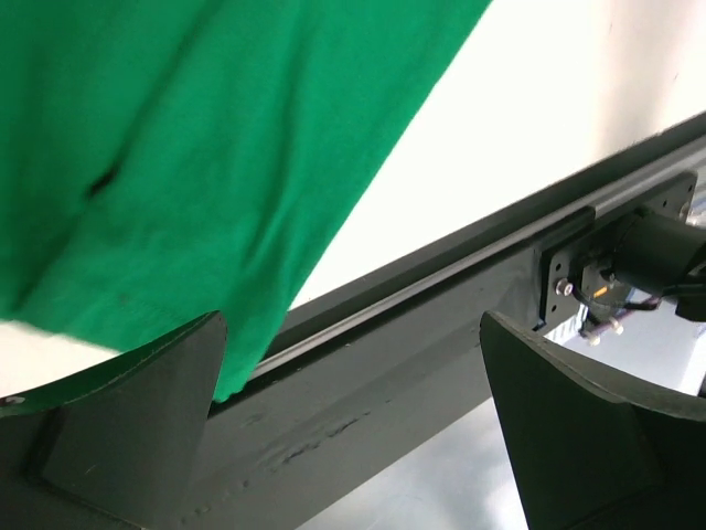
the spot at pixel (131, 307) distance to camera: 7.1in
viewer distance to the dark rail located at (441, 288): 11.2in
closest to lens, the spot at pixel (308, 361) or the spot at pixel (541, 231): the spot at pixel (308, 361)
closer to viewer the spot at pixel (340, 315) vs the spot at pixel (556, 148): the spot at pixel (340, 315)
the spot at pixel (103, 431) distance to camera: 3.1in
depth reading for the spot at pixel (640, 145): 13.5in
